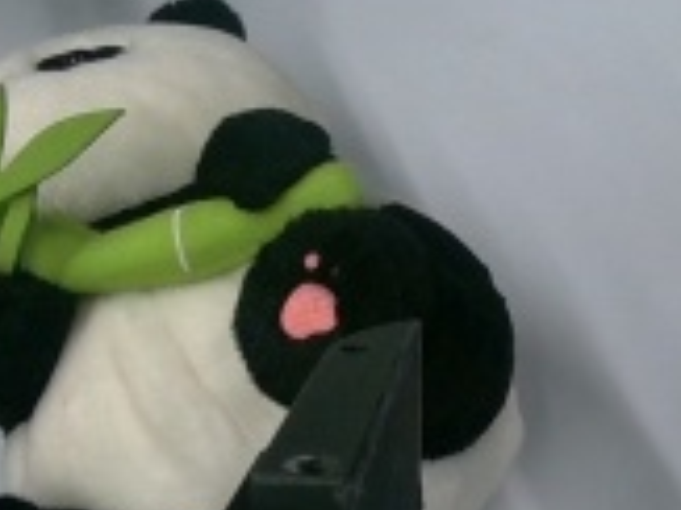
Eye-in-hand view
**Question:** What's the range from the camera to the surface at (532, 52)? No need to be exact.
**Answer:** 38 centimeters from the camera.

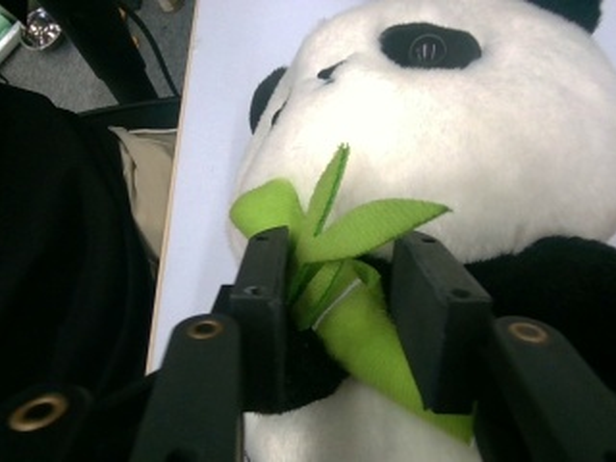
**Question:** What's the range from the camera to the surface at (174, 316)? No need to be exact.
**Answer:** 22 centimeters from the camera.

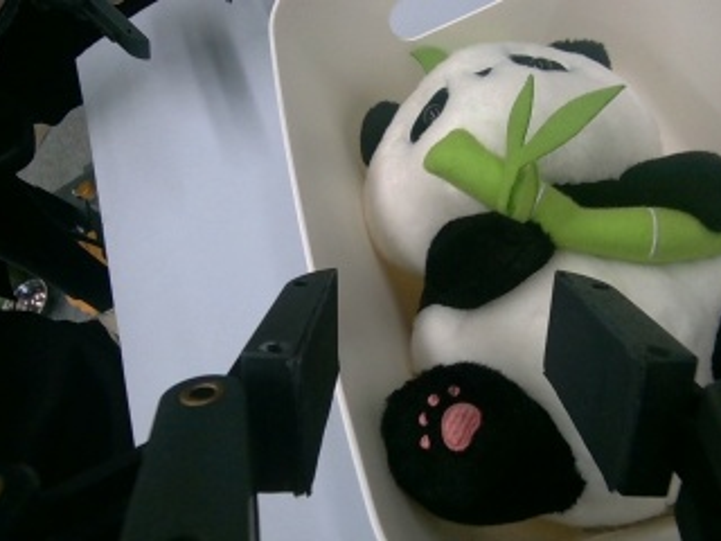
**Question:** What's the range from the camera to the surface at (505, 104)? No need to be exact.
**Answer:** 19 centimeters from the camera.

